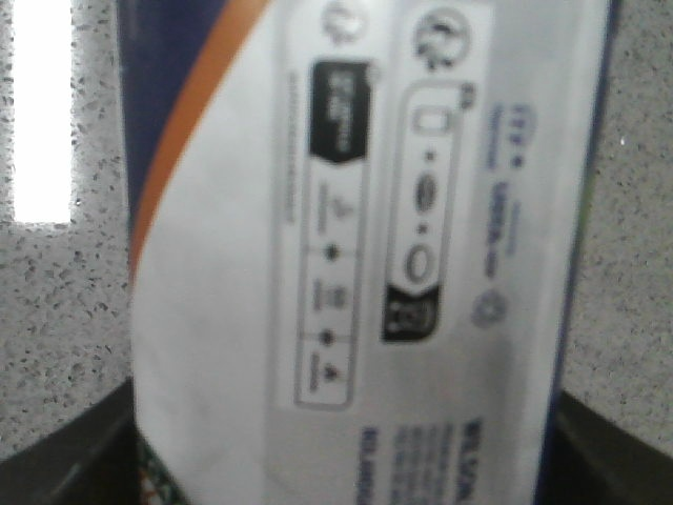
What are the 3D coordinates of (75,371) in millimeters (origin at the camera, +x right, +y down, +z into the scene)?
(-94, 48, 189)

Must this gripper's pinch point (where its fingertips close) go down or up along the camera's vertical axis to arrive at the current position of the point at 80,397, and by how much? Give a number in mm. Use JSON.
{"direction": "down", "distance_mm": 25}

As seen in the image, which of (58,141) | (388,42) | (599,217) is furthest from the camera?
(599,217)

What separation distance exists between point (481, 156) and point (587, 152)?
0.015m

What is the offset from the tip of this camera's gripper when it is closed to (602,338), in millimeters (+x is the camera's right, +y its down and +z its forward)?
(132, 17, 146)

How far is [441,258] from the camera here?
64 mm

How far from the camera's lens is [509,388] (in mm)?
68

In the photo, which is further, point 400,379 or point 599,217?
point 599,217

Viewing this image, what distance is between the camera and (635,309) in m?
0.267

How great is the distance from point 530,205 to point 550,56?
0.057 ft

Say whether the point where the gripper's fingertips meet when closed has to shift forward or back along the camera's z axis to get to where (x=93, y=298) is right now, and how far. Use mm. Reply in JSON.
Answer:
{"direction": "forward", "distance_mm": 72}

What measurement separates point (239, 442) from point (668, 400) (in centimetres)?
29.2

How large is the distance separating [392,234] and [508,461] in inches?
1.26

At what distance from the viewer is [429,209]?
0.062m

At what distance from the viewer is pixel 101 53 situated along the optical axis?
17.9 centimetres

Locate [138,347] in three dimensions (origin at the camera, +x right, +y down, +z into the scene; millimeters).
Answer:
(-28, 15, 75)

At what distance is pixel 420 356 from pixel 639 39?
250 millimetres

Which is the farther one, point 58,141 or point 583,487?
point 58,141

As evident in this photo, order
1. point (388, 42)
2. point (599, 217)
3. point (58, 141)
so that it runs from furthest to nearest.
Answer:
point (599, 217) → point (58, 141) → point (388, 42)

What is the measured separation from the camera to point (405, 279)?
65 mm

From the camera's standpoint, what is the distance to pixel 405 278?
0.212ft

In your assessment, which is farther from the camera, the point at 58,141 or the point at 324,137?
the point at 58,141

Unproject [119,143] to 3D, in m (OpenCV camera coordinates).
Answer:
(-0.076, -0.034, 0.185)

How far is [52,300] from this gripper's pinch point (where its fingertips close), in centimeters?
12.3

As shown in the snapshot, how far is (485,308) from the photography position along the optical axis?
0.216 feet

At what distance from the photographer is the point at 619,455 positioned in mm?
70
